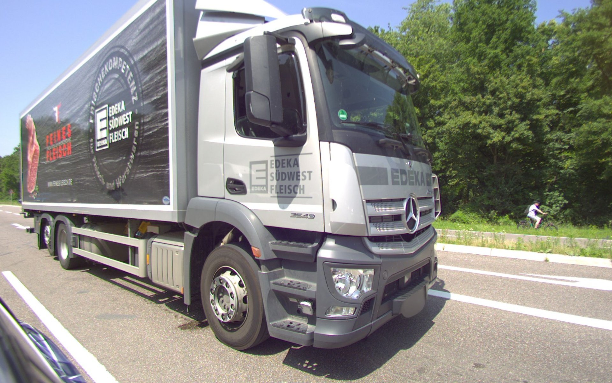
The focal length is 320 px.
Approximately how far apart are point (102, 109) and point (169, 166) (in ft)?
6.96

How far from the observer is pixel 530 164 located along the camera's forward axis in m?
22.9

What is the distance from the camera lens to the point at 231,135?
3049 mm

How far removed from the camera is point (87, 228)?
5.74 m

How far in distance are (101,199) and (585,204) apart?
25.4m

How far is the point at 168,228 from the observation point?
16.5ft

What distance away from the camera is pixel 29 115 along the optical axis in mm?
8078

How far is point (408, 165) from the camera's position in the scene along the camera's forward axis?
296 cm

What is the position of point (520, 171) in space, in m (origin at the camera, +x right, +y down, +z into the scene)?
(13.60, -1.16, 19.74)

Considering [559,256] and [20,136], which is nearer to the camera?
[559,256]

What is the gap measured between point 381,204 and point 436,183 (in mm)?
1454

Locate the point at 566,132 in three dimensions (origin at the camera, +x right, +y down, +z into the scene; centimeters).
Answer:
(1547, -324, 1853)

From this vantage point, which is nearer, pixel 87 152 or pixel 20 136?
pixel 87 152

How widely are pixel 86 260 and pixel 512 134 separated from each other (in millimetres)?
20505

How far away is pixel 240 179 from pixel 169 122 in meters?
1.18

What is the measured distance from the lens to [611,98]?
53.5ft

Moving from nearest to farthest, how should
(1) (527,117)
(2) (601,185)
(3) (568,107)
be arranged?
1. (1) (527,117)
2. (2) (601,185)
3. (3) (568,107)

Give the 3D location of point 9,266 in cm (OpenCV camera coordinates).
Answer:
(-629, 160, 687)

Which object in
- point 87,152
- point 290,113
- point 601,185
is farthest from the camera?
point 601,185

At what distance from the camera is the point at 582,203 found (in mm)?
21128

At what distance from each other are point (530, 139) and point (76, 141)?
71.2ft

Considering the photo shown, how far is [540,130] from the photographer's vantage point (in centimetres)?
1824

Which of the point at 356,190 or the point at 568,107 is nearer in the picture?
the point at 356,190
